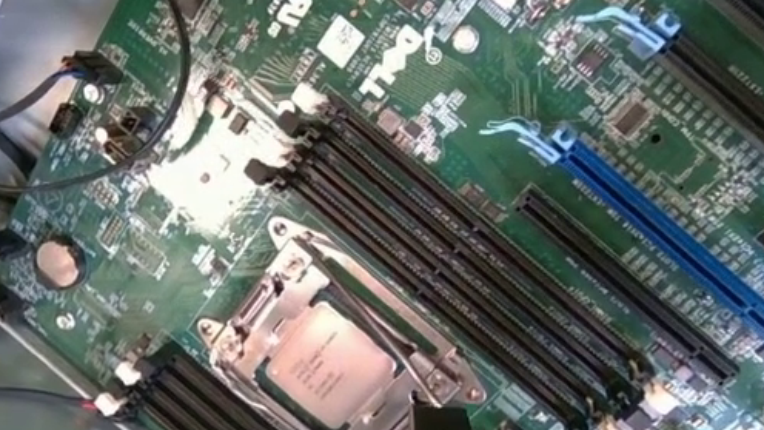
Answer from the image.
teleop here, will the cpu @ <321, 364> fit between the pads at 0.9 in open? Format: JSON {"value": false}
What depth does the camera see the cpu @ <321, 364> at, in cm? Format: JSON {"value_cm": 23.2}
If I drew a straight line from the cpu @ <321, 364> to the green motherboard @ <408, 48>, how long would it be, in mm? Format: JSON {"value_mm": 119}
